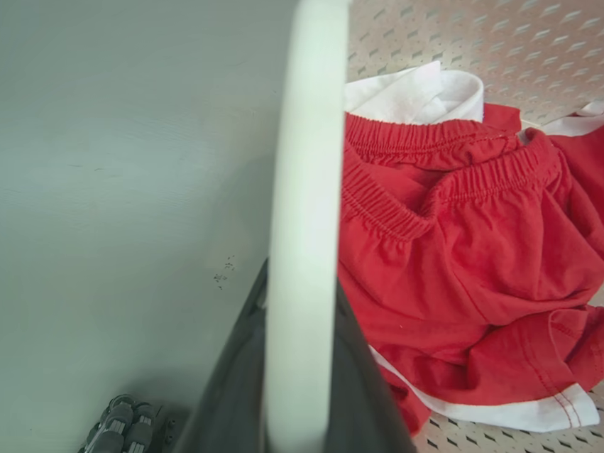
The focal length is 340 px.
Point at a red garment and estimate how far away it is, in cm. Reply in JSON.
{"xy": [483, 214], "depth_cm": 17.6}
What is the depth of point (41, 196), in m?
0.186
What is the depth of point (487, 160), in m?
0.176
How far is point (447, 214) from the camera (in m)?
0.182
